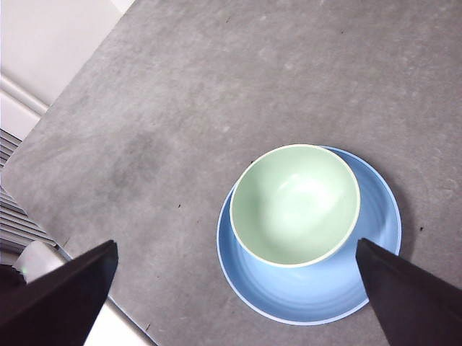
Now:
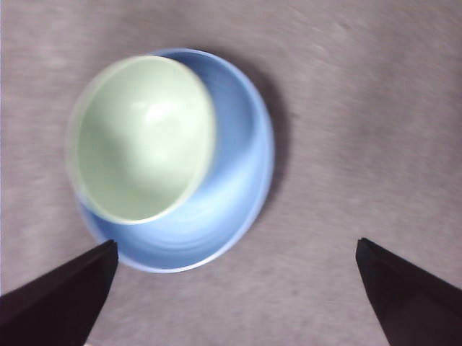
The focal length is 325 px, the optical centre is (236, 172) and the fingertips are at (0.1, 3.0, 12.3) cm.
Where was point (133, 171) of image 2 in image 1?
[266, 224]
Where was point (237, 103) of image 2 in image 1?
[371, 201]
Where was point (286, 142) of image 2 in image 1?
[408, 249]
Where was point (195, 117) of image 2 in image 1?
[337, 199]
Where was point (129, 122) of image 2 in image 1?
[274, 187]
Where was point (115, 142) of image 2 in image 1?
[259, 199]
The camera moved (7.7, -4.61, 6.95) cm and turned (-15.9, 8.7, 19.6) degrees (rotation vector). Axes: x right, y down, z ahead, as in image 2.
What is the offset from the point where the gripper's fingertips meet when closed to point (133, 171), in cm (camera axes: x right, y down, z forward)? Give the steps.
Match in image 1: (266, 224)
Lens distortion: small
Without the rotation = (266, 224) rotated by (15.9, -8.7, -19.6) degrees = (217, 130)
Disparity in x = 217 − 133 = 84 px
Pixels from centre = 217 − 236 = -19 px
Depth = (focal length × move right − pixels from centre × move ahead) ÷ disparity = (325 × 7.7 − (-19) × 6.95) ÷ 84 = (2502.5 − (-132.05)) ÷ 84 = 2634.55 ÷ 84 = 31.4 cm
Right of the camera = (x − centre x) × depth ÷ focal length = (133 − 236) × 31.4 ÷ 325 = -10.0 cm
Down from the camera = (y − centre y) × depth ÷ focal length = (171 − 172) × 31.4 ÷ 325 = -0.1 cm
Offset = (right, down, depth) − fingertips = (-10.0, -0.1, 31.4) − (0.1, 3.0, 12.3) = (-10.1, -3.1, 19.1) cm
Would the fingertips close on that exact spot? no
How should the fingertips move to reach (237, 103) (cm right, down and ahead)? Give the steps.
Match in image 1: (371, 201)
Lens distortion: small
Without the rotation = (371, 201) rotated by (15.9, -8.7, -19.6) degrees = (307, 74)
Disparity in x = 307 − 237 = 70 px
Pixels from centre = 307 − 236 = 71 px
Depth = (focal length × move right − pixels from centre × move ahead) ÷ disparity = (325 × 7.7 − 71 × 6.95) ÷ 70 = (2502.5 − 493.45) ÷ 70 = 2009.05 ÷ 70 = 28.7 cm
Right of the camera = (x − centre x) × depth ÷ focal length = (237 − 236) × 28.7 ÷ 325 = 0.1 cm
Down from the camera = (y − centre y) × depth ÷ focal length = (103 − 172) × 28.7 ÷ 325 = -6.1 cm
Offset = (right, down, depth) − fingertips = (0.1, -6.1, 28.7) − (0.1, 3.0, 12.3) = (0.0, -9.1, 16.4) cm
Would the fingertips close on that exact spot? no
